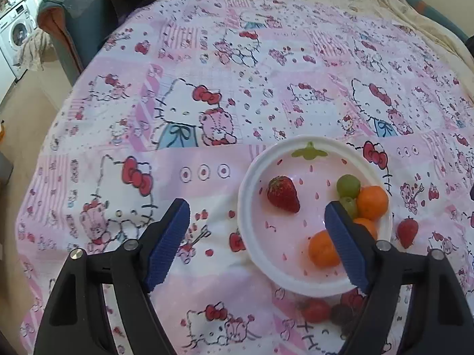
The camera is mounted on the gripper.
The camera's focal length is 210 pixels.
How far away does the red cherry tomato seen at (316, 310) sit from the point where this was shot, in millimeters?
156 millimeters

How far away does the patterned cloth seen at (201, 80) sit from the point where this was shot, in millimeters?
311 millimeters

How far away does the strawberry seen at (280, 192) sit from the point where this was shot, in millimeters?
220 millimeters

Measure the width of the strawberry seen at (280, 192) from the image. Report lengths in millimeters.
32 millimeters

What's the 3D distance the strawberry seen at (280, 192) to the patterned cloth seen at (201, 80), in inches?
8.3 inches

